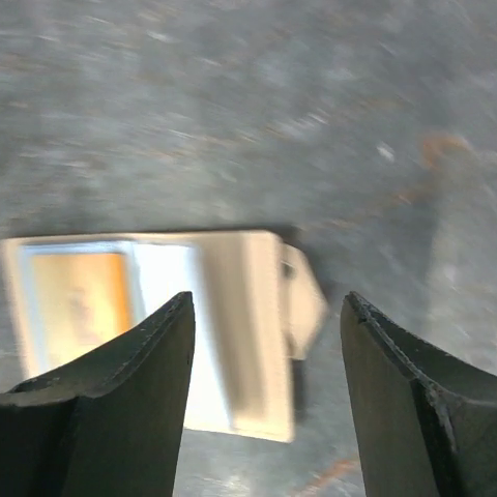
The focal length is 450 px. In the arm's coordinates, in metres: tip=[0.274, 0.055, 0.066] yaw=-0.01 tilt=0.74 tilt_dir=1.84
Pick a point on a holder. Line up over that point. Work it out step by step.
Holder: pixel (244, 280)
Spot straight below the gripper: (301, 262)
Error right in the picture: about -0.027 m
Error up in the picture: about -0.010 m
Picture right, in the arm's axes = (cos(yaw), sin(yaw)) = (cos(-0.01), sin(-0.01)) = (1.000, -0.010)
Picture up, in the arm's axes = (-sin(yaw), cos(yaw)) = (0.010, 1.000)
Move = error right * picture right + error up * picture up = -0.027 * (1.000, -0.010) + (-0.010) * (0.010, 1.000) = (-0.027, -0.010) m
New position = tip + move = (0.274, 0.055) + (-0.027, -0.010) = (0.247, 0.045) m
Distance to move = sqrt((-0.027)^2 + (-0.010)^2) = 0.029 m
Lined up before moving (within 0.02 m)? 0.029 >= 0.02, so no
